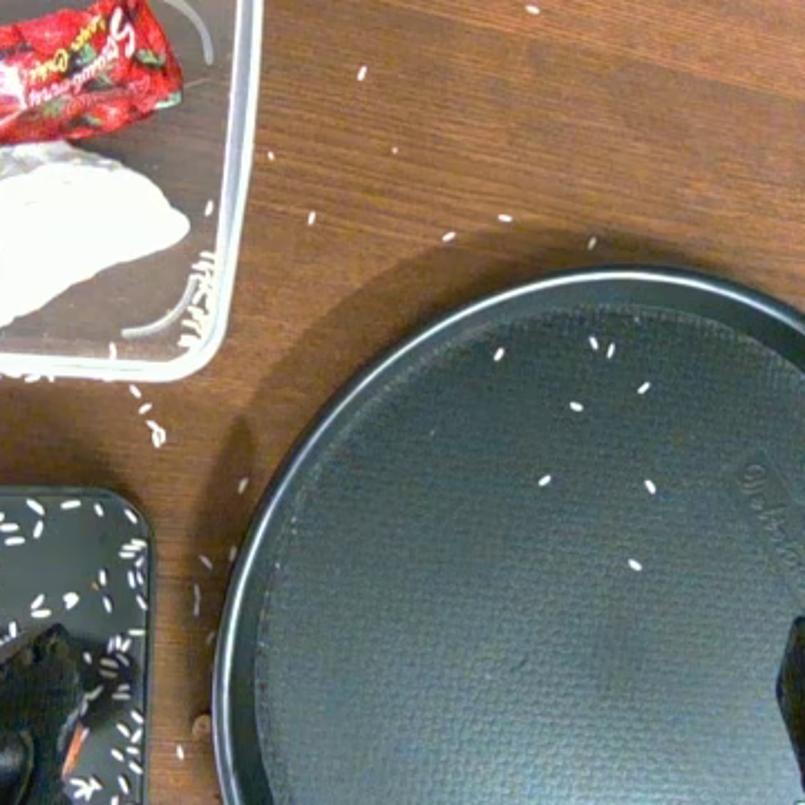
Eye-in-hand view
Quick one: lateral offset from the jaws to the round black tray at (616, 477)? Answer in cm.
8.4 right
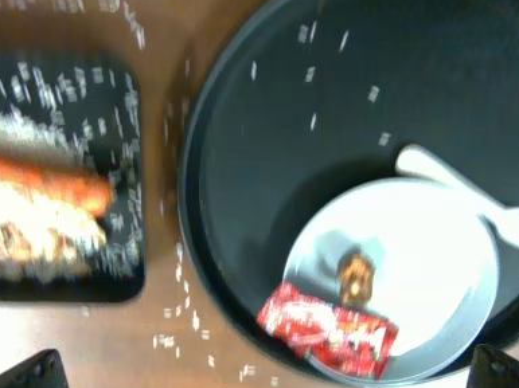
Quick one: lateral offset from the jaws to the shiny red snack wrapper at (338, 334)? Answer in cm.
5.8 right
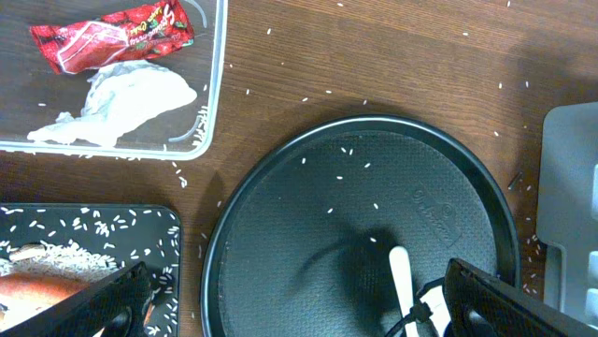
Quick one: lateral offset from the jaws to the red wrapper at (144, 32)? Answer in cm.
14.6 left
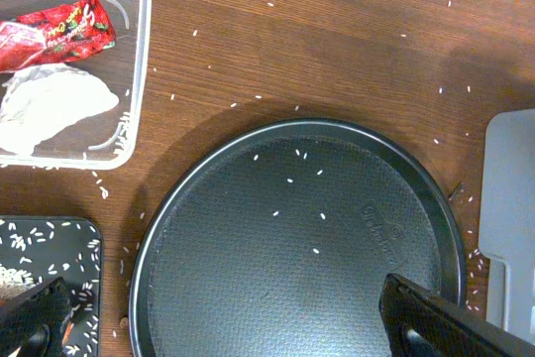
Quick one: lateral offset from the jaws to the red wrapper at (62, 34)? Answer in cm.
14.6 left
